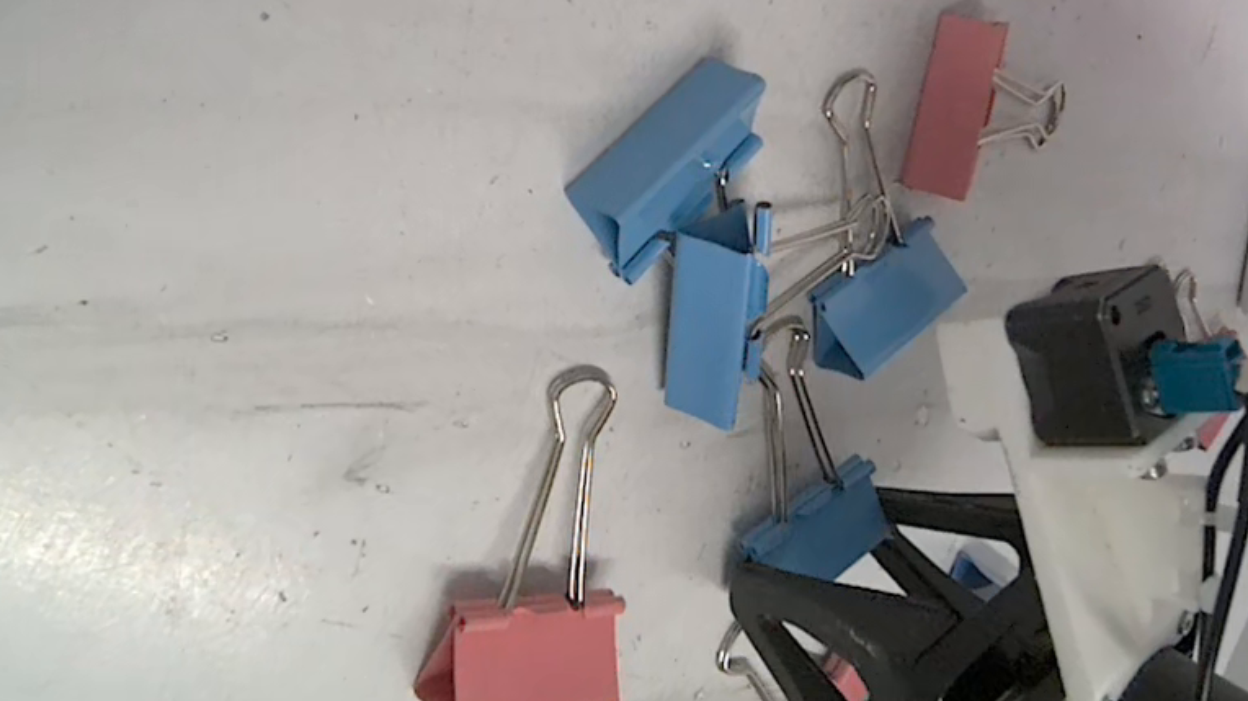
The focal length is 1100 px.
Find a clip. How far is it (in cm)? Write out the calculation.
Location: (688, 142)
Opposite edges: (596, 238), (757, 77)
Size in the image = sqrt((757 - 596)**2 + (238 - 77)**2) = 228 px
Physical size ~ 5.3 cm
Depth = focal length * physical size / size in the image = 1100 * 5.3 / 228 = 25.6 cm
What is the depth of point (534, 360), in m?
0.265
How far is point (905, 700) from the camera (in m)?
0.263
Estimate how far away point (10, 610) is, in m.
0.200
